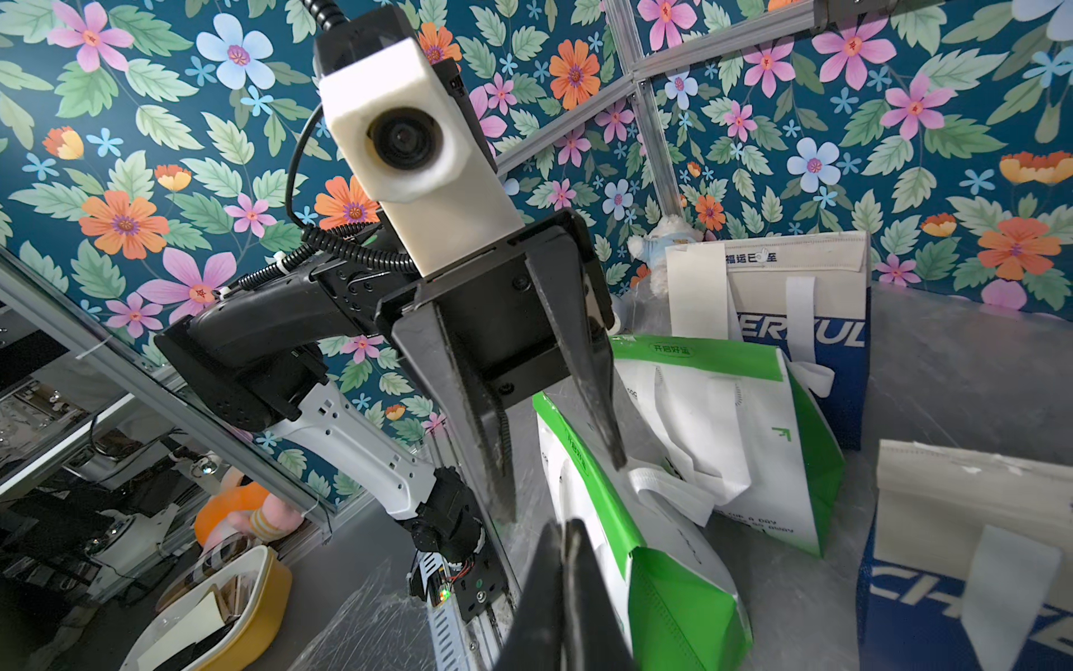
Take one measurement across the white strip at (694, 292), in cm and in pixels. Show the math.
True span ≈ 6.4 cm
Endpoints: (669, 294), (726, 290)
Span in pixels = √((726 − 669)² + (294 − 290)²) = 57 px
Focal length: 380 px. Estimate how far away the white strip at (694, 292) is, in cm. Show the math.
Depth = focal length × true span / span in pixels = 380 × 6.4 / 57 = 42.7 cm
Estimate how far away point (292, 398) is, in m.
0.393
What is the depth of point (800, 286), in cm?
37.7
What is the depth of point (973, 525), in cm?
19.7
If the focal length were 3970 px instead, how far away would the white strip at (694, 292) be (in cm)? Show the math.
Depth = focal length × true span / span in pixels = 3970 × 6.4 / 57 = 445.8 cm
